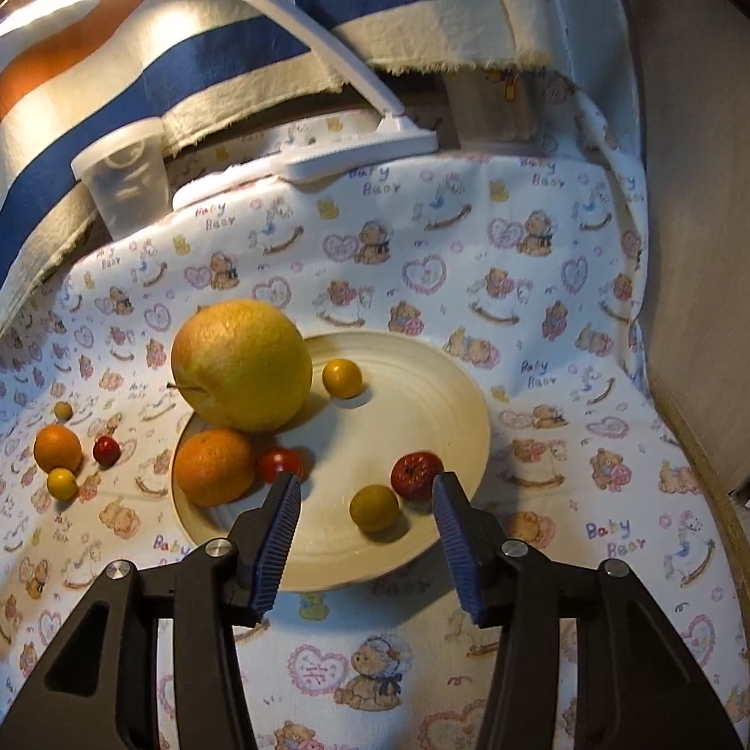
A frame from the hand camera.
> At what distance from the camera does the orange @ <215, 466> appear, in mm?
173 mm
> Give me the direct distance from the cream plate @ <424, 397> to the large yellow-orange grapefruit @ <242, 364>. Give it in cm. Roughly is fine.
12 cm
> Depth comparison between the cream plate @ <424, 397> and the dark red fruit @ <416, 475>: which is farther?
the cream plate
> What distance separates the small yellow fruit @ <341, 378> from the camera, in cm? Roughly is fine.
24 cm
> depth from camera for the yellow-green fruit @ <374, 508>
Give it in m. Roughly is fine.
0.16 m
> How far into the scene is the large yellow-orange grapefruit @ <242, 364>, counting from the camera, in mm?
178 mm
